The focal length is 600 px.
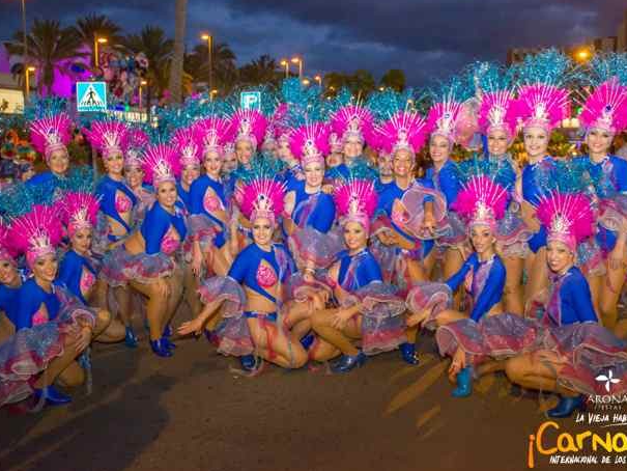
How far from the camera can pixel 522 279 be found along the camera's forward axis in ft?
17.8

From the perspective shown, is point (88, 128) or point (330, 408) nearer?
point (330, 408)

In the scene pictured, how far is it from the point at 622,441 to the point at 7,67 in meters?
46.7

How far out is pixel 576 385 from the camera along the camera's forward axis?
4.05 metres

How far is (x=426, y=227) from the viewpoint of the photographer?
5.66 m

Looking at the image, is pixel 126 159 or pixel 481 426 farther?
pixel 126 159

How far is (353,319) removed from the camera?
5.30 meters

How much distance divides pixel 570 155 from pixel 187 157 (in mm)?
4032

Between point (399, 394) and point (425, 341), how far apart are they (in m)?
1.57

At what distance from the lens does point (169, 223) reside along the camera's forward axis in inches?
237

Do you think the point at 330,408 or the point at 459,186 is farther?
the point at 459,186

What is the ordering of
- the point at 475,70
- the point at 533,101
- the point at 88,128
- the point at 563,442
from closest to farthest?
the point at 563,442, the point at 533,101, the point at 475,70, the point at 88,128

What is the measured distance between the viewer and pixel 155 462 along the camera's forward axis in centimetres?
396

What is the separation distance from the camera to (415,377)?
5.36 meters

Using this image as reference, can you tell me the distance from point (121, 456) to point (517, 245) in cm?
348

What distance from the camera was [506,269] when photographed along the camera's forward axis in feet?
16.9

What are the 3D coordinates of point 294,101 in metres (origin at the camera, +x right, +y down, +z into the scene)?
(-0.21, -1.53, 6.81)

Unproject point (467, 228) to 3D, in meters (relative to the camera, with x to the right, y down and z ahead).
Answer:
(1.31, -0.06, 5.03)

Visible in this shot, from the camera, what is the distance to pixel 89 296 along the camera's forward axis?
5803 mm

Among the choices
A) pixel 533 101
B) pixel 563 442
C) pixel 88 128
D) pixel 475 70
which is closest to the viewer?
pixel 563 442

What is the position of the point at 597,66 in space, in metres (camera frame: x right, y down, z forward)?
(2.58, -1.53, 5.33)

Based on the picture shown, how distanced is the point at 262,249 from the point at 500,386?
2.38m

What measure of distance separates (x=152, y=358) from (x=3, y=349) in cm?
170
